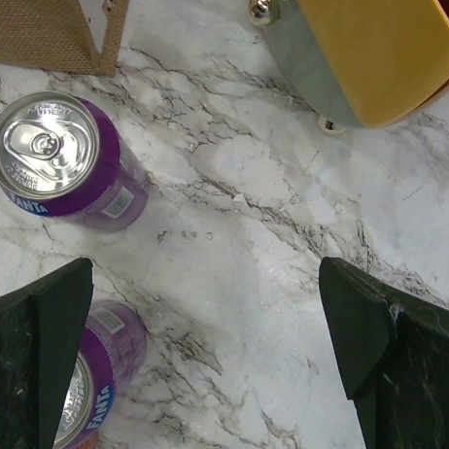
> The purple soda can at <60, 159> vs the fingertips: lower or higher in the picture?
higher
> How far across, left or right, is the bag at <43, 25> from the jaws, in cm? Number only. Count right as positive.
-11.6
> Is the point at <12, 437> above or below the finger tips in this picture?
below
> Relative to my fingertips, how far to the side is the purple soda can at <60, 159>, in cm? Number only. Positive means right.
-7.0
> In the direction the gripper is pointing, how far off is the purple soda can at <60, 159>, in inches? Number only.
2.2
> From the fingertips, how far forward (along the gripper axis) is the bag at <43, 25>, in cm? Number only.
19.3
